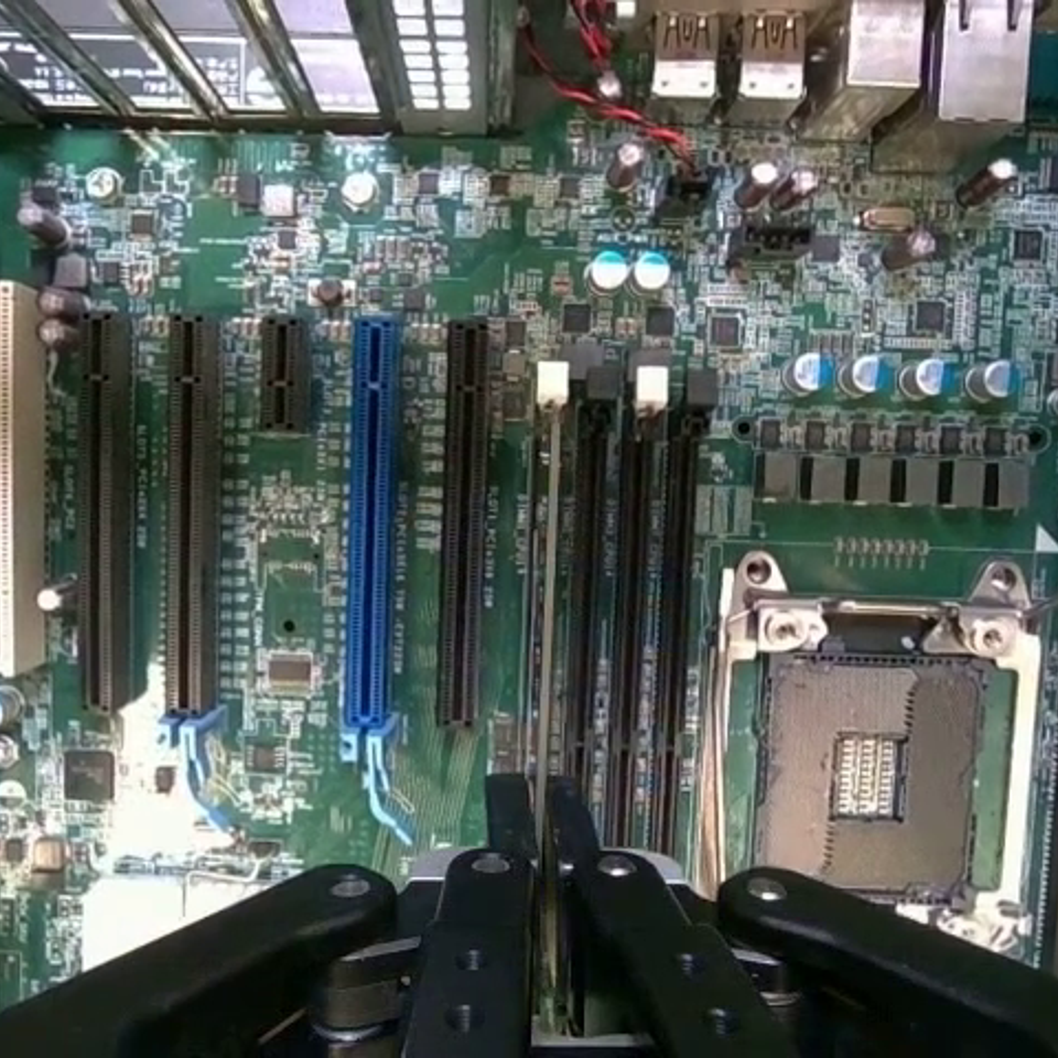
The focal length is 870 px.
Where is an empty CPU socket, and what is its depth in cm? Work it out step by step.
Location: (867, 772)
Opposite edges: (770, 766), (972, 781)
Apparent size = sqrt((972 - 770)^2 + (781 - 766)^2) = 203 px
Actual size ≈ 4.8 cm
Distance = focal length * actual size / apparent size = 870 * 4.8 / 203 = 20.6 cm
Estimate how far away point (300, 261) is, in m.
0.20
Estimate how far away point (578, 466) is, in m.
0.19
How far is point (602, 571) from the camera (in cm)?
19.7
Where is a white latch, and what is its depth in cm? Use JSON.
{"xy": [552, 386], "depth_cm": 17.9}
